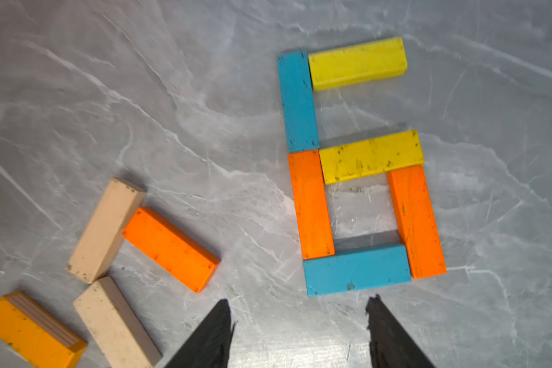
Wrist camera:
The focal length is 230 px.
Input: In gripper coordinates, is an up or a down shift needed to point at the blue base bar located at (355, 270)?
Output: down
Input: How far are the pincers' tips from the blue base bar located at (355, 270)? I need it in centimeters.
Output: 12.1
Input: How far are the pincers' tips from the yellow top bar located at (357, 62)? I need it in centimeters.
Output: 20.7
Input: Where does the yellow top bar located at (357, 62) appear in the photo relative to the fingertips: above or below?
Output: above
